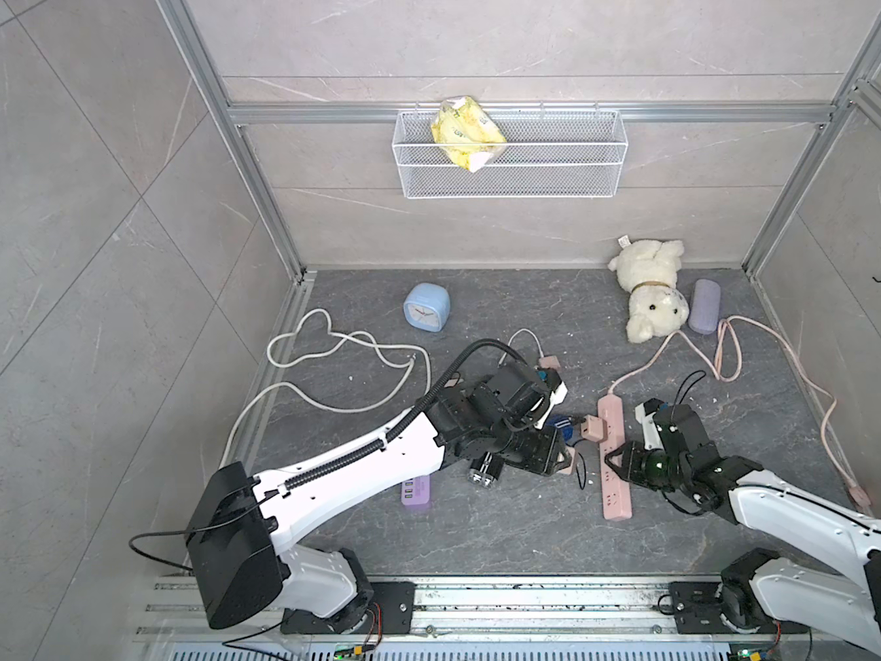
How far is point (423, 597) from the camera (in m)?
0.768
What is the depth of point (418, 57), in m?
0.870
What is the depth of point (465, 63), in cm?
87.8
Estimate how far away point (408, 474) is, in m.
0.506
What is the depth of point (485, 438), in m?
0.549
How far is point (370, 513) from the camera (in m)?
0.851
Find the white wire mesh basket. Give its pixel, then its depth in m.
(546, 156), 0.908 m
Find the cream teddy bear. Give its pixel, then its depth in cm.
(657, 305), 104.9 cm
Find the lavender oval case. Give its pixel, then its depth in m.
(705, 316), 1.093 m
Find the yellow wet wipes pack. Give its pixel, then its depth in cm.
(462, 125), 88.2 cm
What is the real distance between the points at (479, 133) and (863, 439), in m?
0.938
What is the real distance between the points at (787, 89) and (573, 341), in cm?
65.2
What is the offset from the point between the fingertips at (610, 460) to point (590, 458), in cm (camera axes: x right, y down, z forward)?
-3.2, 0.6, 3.1
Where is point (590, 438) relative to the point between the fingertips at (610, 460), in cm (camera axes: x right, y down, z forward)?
-3.6, -3.9, 0.9
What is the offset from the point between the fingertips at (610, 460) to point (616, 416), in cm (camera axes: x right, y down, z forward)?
2.2, -7.2, 4.0
